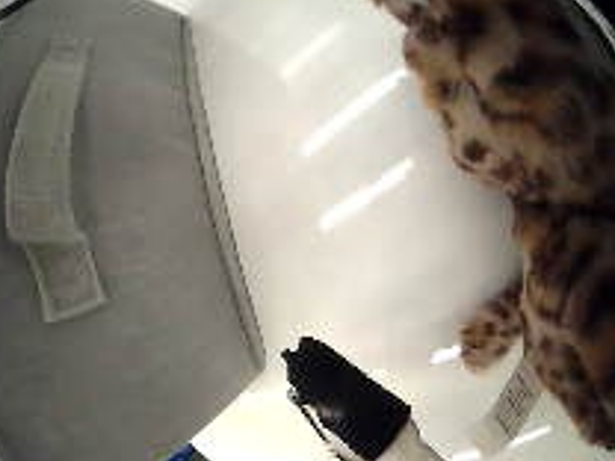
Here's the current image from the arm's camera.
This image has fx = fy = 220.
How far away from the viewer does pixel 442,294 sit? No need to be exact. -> Roughly 92 millimeters.
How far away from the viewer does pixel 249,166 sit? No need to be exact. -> Roughly 131 millimeters.
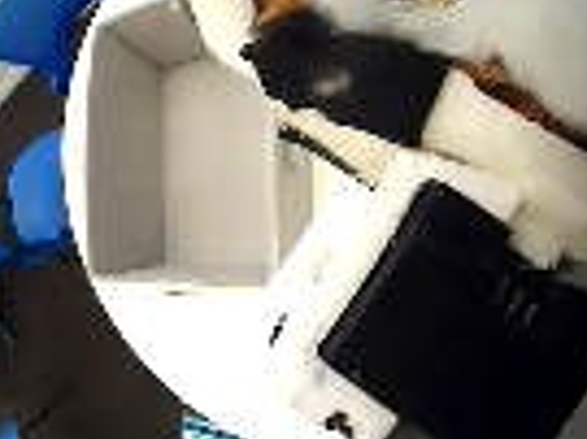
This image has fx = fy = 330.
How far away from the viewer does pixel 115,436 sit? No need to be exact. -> Roughly 1460 millimeters.
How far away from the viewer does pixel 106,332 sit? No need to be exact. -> Roughly 1501 millimeters.
